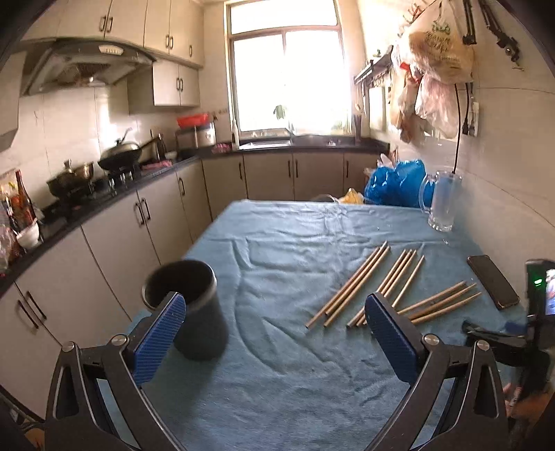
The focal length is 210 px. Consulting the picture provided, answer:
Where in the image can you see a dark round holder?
(189, 308)

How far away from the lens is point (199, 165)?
1.542 meters

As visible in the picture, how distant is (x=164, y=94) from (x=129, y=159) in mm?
721

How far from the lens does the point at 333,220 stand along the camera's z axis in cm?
52.5

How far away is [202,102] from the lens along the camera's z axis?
1821mm

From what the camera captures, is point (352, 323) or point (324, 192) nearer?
point (352, 323)

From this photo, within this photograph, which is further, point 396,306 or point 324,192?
point 324,192

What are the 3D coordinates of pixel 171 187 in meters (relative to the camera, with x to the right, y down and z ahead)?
(-0.660, -0.283, 1.215)

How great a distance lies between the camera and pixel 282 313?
27.9 cm

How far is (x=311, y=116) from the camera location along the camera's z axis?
1.839 metres

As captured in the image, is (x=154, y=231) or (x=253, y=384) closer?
(x=253, y=384)

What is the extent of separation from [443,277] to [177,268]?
0.437 metres

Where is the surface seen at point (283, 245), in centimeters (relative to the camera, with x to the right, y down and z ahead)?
(1.7, 2.6, 43.4)

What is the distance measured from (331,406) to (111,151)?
1.429 m

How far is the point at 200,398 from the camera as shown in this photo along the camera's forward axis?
0.166 m

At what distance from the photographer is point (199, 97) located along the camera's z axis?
179.2cm

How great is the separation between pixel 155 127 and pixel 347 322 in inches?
83.76

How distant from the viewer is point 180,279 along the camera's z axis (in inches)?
8.75
